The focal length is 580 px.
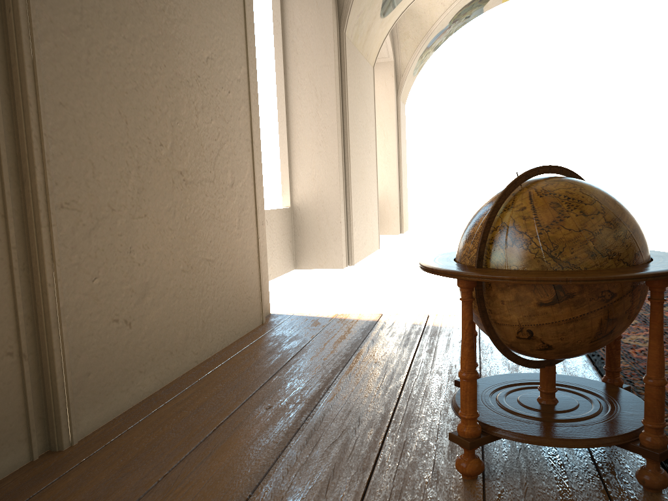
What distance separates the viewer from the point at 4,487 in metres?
2.80

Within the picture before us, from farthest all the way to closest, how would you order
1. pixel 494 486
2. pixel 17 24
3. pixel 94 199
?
pixel 94 199 → pixel 17 24 → pixel 494 486

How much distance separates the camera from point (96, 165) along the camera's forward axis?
3506 millimetres

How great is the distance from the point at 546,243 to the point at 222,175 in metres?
3.45

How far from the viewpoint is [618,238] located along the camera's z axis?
2.50 meters

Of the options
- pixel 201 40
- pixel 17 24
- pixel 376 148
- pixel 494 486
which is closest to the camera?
pixel 494 486

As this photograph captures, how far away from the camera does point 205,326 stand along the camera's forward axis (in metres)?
4.89

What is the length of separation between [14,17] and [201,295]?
249cm

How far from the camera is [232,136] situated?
5492 millimetres

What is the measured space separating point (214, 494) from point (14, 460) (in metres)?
1.14

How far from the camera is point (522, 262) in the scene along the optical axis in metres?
2.53

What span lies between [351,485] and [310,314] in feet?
12.8

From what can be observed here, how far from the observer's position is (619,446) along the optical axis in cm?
259

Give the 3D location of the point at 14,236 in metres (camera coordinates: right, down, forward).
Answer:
(-1.64, -0.13, 2.98)

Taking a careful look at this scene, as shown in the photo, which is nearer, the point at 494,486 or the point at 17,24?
the point at 494,486

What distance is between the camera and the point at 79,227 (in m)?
3.36

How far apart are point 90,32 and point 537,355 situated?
3120 mm

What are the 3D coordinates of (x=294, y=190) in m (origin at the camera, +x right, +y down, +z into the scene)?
(-0.71, -1.29, 10.44)

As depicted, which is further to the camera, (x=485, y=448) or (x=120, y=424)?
(x=120, y=424)

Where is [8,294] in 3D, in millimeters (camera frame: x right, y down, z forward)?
(-1661, 166, 2949)

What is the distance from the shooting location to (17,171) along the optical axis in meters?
3.02

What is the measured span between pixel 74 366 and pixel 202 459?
0.95 metres

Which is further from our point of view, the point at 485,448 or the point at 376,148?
the point at 376,148
